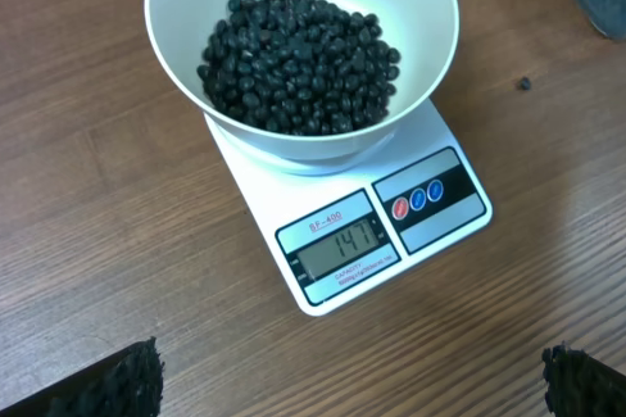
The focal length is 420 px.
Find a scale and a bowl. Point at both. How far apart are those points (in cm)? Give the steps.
Scale: pixel (358, 214), depth: about 28.0 cm
Bowl: pixel (418, 14), depth: about 26.7 cm
Offset across the image: about 13.4 cm
Depth offset = 28.0 - 26.7 = 1.3 cm
Total distance = sqrt(offset across the image^2 + depth offset^2) = sqrt(13.4^2 + 1.3^2) = 13.5 cm
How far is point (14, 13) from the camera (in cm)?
31.3
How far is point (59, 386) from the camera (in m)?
0.07
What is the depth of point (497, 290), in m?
0.30
